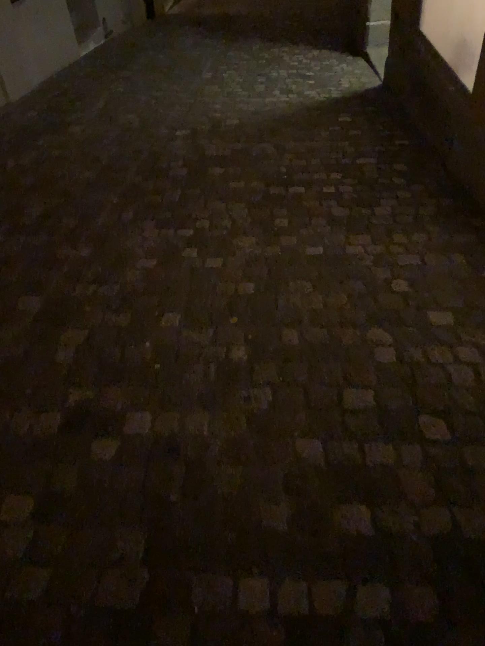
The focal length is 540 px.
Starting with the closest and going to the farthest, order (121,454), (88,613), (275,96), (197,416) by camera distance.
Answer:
1. (88,613)
2. (121,454)
3. (197,416)
4. (275,96)

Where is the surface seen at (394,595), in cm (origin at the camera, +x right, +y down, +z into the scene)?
(33, 60, 116)

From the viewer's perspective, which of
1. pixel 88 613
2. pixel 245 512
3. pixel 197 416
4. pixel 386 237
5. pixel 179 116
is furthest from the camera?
pixel 179 116

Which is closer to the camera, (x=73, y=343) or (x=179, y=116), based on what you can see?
(x=73, y=343)

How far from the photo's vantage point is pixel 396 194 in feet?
9.27

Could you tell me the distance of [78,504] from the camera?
1.41 metres

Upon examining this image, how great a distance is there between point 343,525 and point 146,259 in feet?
4.95

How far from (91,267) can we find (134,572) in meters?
1.47

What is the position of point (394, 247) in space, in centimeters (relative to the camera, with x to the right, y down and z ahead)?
(67, -30, 238)

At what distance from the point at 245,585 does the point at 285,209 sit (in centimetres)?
194

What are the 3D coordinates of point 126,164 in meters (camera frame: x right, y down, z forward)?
(-0.72, -0.95, 3.38)

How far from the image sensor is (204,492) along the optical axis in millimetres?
1424

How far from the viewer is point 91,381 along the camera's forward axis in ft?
5.89

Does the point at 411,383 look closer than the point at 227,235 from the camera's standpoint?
Yes

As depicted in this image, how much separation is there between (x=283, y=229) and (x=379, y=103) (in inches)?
88.2

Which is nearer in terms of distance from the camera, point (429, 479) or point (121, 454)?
point (429, 479)

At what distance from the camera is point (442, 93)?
3055 mm

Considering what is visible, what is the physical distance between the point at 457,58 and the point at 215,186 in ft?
4.85

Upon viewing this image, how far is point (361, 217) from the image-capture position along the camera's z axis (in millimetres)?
2631

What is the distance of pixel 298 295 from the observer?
2121 millimetres

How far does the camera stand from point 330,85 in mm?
4762

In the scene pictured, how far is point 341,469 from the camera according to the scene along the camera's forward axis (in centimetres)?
146

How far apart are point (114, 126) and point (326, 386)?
3.07 meters
